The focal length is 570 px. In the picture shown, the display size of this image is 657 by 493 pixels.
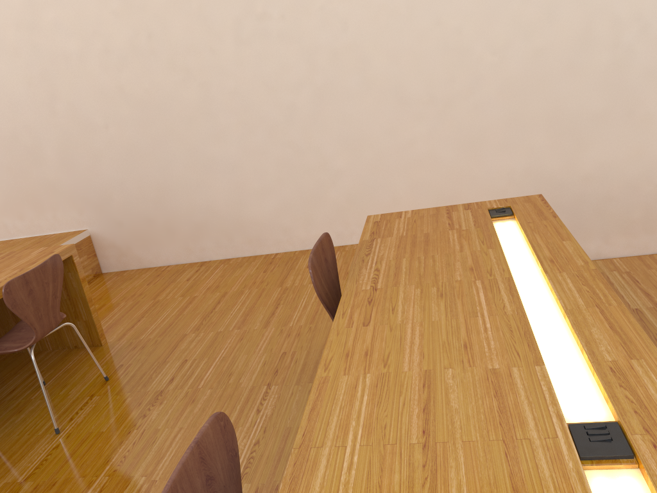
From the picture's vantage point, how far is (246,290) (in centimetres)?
365

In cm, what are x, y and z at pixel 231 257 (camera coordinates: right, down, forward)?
(-74, 8, 436)

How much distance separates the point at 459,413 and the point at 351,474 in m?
0.26

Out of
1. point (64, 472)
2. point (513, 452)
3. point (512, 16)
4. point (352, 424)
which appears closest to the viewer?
point (513, 452)

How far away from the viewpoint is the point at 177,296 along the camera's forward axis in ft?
12.4

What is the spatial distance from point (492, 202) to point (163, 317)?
2091 mm

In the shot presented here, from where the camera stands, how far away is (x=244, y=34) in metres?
3.78

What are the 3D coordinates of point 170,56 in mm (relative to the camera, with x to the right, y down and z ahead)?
(-1086, -1307, 3909)

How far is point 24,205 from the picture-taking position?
449 cm

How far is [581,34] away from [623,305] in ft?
8.60

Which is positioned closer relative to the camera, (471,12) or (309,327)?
(309,327)

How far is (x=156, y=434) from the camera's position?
2314 mm

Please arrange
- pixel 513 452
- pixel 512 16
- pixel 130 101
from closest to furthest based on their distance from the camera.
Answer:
pixel 513 452, pixel 512 16, pixel 130 101

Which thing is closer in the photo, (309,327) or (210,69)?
(309,327)

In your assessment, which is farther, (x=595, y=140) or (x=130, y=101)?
(x=130, y=101)

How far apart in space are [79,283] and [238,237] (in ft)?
4.57

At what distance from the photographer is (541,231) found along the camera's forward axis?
6.62 feet

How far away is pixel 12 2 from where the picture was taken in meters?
3.96

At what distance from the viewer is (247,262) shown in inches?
165

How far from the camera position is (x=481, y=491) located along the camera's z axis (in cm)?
93

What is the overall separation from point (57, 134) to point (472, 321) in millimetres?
3796

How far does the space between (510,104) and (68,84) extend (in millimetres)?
3078

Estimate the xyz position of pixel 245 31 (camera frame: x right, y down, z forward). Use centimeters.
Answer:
(-55, -143, 377)
